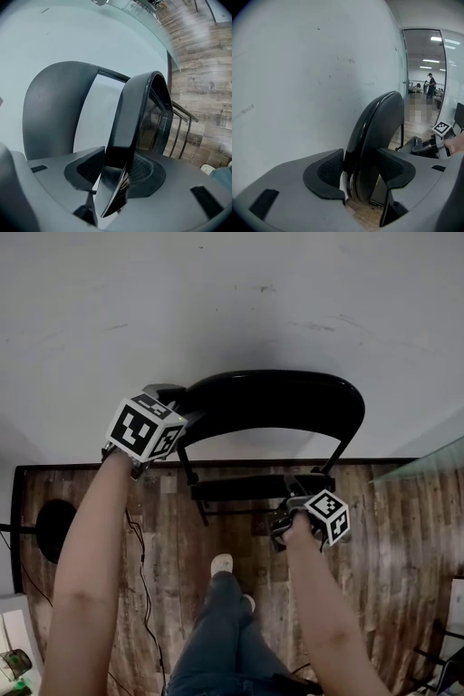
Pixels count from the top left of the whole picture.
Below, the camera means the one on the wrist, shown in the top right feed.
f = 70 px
viewer distance to the spot at (x=328, y=114) ... 18.4cm
farther from viewpoint the spot at (x=389, y=73) vs the spot at (x=334, y=90) ... the spot at (x=389, y=73)
the spot at (x=294, y=120) z distance from camera ... 13.0cm
measured depth of the spot at (x=405, y=130) ... 125.2cm
the spot at (x=317, y=144) depth (from camera) ... 17.7cm
the spot at (x=343, y=85) z-depth ... 19.2cm
range the spot at (x=334, y=90) to the spot at (x=389, y=73) ... 52.4cm
estimated 3D distance, the spot at (x=328, y=114) to the spot at (x=317, y=144) ... 8.9cm
